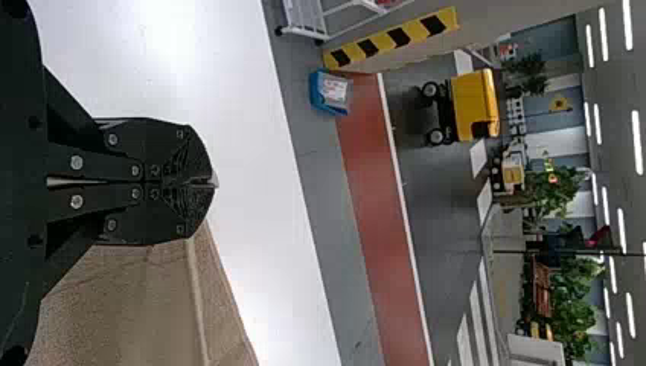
Relative to the camera, point (380,247) sits at a depth of 2.5 m.
The direct distance between point (380,86) and point (380,247) works out to 1.4 m.
Straight-line distance, point (578,241) to point (639,142): 2.7 m.
